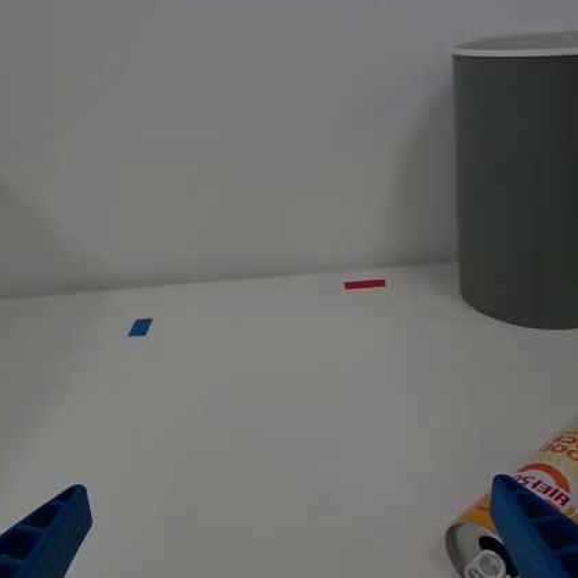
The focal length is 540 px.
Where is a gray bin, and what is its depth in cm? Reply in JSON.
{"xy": [544, 148], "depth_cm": 40.7}
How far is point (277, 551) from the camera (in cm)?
30.9
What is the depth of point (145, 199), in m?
0.607
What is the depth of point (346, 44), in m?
0.527
